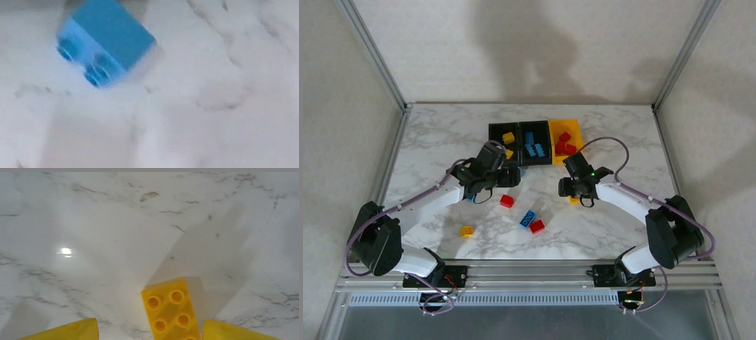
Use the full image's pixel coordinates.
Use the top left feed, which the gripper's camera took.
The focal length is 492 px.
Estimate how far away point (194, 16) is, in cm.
23.7
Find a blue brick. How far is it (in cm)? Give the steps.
Position in the image: (104, 38)
Edges: (73, 12), (132, 70)
Size in pixels = sqrt((132 - 73)^2 + (70 - 12)^2) = 83 px
Physical size: about 3.2 cm
Depth = focal length * physical size / size in pixels = 492 * 3.2 / 83 = 19.0 cm
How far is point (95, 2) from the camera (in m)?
0.190
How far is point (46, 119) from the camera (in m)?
0.214
